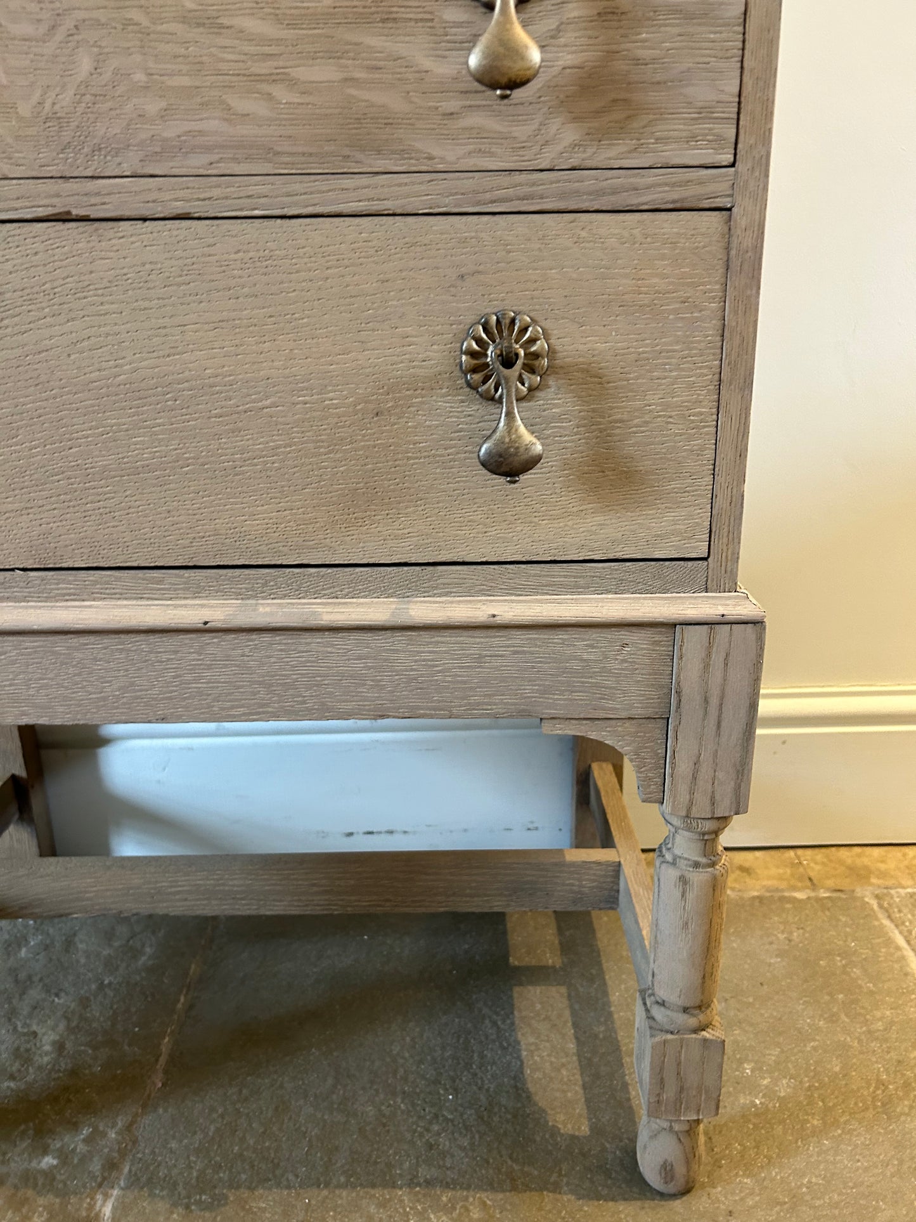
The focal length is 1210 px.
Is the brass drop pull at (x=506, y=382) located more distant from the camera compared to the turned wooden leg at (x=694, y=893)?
No
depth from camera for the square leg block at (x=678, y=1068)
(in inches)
Roughly 28.3 in
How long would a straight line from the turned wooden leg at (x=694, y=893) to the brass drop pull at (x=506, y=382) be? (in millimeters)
Roughly 311 mm
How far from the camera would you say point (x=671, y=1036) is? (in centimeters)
Roughly 71.6 cm
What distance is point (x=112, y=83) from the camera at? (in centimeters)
Roughly 57.4 cm
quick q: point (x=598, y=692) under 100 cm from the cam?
Yes
